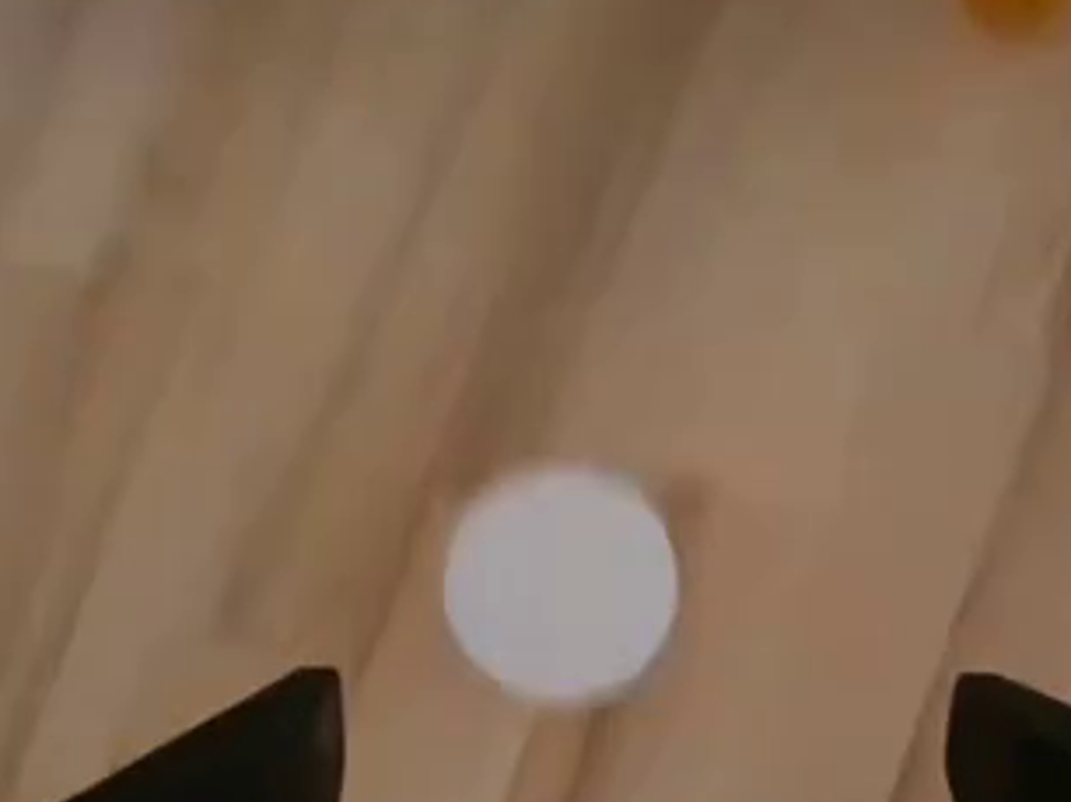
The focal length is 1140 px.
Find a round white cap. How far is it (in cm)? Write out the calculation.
Position in the image: (561, 548)
Edge pixels: (561, 467), (561, 705)
Apparent size = 705 - 467 = 238 px
True size ≈ 4.5 cm
Depth = focal length · true size / apparent size = 1140 · 4.5 / 238 = 21.6 cm
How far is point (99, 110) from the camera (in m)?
0.27
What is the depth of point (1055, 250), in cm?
28.9
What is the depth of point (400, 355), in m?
0.28
